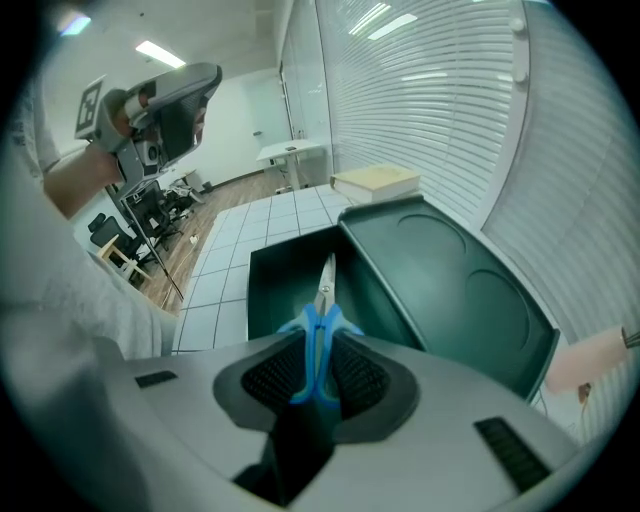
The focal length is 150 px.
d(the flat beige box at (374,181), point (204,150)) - 193.5 inches
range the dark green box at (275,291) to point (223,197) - 154.3 inches
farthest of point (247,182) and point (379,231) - Point (247,182)
